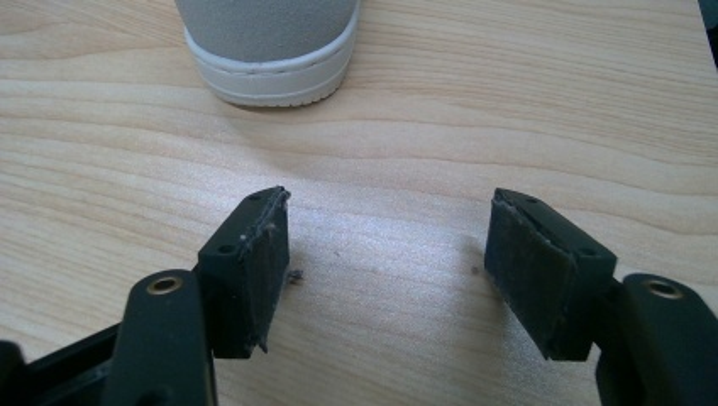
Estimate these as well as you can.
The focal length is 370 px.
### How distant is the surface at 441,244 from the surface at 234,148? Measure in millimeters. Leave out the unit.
76

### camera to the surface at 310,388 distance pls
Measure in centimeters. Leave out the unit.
9.0

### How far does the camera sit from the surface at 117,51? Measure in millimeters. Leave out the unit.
150

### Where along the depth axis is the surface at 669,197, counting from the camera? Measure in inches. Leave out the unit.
4.6

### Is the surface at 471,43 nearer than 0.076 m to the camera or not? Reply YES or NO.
NO.

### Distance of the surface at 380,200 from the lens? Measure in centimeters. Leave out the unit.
11.6

